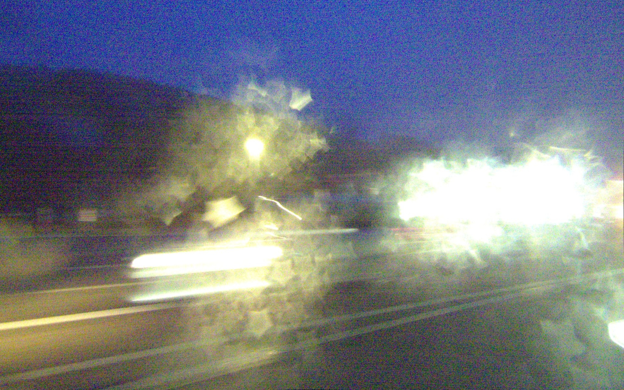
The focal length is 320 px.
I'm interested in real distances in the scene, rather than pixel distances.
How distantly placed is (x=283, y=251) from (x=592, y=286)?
17.5 ft

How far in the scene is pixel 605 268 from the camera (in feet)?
22.3

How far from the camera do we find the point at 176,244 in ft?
27.6

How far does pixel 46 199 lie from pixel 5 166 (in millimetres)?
12125

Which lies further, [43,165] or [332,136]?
[43,165]

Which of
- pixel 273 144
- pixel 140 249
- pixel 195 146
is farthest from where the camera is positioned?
pixel 273 144

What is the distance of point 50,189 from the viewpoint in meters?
66.4

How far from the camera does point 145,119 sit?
44293mm

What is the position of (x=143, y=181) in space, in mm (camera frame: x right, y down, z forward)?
(-22553, -2021, 42237)

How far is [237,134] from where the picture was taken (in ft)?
123

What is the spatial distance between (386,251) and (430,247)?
0.92 metres

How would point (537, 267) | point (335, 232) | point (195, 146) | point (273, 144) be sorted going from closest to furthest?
point (335, 232) → point (537, 267) → point (195, 146) → point (273, 144)

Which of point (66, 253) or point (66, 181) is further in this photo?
point (66, 181)

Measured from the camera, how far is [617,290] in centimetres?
532

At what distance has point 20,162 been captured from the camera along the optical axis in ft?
225

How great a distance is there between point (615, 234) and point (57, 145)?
3396 inches

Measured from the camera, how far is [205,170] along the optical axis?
120ft

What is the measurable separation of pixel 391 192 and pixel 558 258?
17.0 ft

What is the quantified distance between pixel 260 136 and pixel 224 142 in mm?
4459

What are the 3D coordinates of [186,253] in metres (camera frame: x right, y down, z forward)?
(-2.88, 1.22, 7.21)

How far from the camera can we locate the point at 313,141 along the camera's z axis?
4310 cm

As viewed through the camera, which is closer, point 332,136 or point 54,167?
point 332,136

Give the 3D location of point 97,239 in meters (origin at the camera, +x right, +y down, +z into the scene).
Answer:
(-6.02, 1.12, 8.87)
